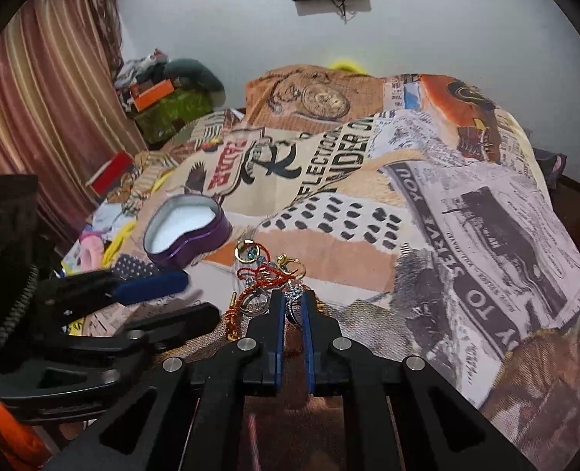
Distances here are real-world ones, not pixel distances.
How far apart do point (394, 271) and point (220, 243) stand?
0.603 feet

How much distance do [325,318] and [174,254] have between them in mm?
191

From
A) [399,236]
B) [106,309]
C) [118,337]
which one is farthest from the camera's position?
[106,309]

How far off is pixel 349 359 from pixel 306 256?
110mm

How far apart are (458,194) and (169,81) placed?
5.428 feet

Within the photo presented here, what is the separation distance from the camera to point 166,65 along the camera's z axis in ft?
3.715

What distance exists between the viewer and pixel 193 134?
1.021 m

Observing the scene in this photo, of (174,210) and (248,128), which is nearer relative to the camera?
(174,210)

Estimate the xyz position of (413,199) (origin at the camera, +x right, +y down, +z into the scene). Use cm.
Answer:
(11.3, -3.4, 19.5)

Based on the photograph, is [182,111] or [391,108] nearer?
[391,108]

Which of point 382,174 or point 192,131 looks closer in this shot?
point 382,174

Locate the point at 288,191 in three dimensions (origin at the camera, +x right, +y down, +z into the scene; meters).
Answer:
(-0.002, -0.054, 0.291)

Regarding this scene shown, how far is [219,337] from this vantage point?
0.456ft

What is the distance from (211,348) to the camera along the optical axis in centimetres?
13.2

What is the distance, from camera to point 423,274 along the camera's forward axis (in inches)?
5.84

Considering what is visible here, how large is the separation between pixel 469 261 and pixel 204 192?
1.136 ft

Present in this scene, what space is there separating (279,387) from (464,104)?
70.4 cm

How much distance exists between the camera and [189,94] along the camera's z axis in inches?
54.01

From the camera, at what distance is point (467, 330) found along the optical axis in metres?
0.112

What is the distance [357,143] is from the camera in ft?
1.057

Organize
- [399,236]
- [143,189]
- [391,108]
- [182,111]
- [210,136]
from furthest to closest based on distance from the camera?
[182,111], [210,136], [143,189], [391,108], [399,236]

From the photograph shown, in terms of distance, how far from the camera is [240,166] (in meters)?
0.349

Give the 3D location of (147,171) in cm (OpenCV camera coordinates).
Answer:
(-58.8, -27.0, 83.2)
